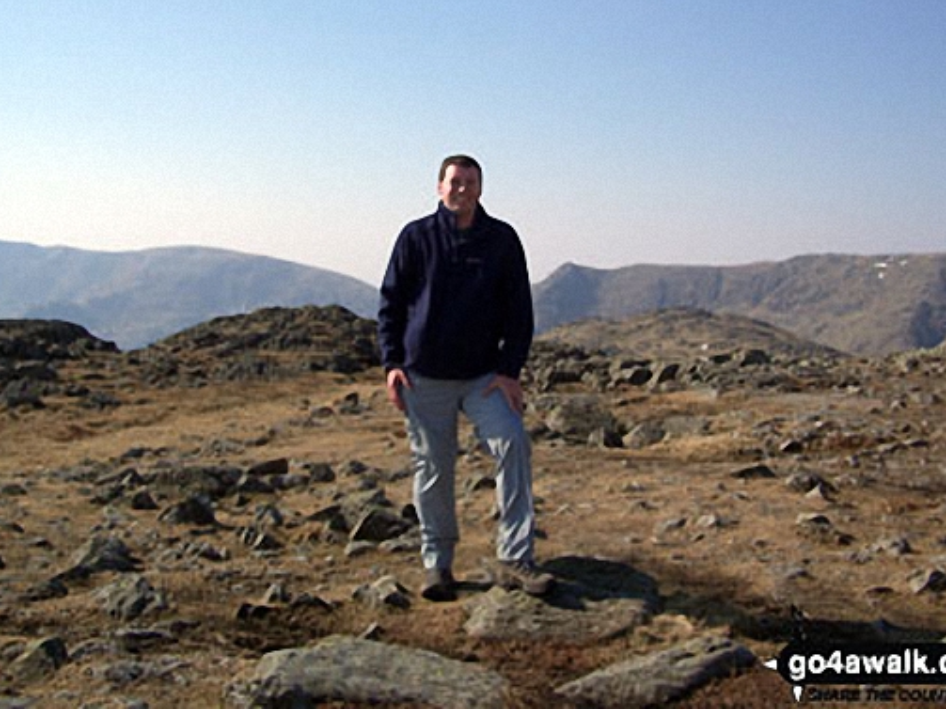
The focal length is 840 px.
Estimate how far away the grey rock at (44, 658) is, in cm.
516.4
